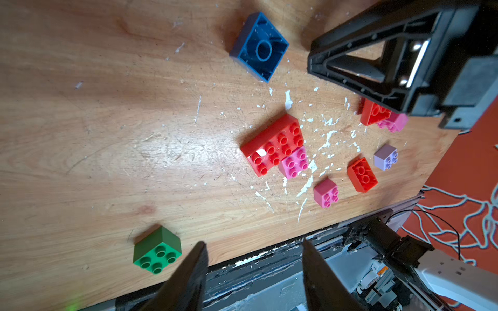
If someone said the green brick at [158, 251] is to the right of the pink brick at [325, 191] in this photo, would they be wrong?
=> Yes.
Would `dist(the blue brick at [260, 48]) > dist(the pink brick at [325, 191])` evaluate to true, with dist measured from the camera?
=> No.
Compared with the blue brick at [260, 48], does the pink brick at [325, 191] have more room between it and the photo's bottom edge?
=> No.
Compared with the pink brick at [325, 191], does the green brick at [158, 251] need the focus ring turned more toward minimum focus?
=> Yes.
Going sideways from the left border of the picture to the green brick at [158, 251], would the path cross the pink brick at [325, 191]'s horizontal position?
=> No.
